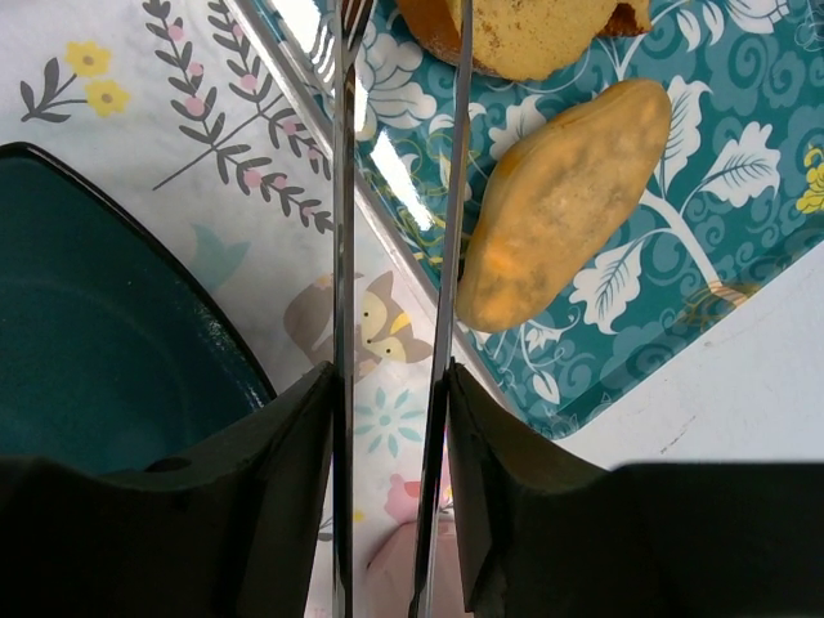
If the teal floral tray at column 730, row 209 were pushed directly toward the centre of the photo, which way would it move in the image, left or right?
Left.
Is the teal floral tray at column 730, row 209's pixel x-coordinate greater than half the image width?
Yes.
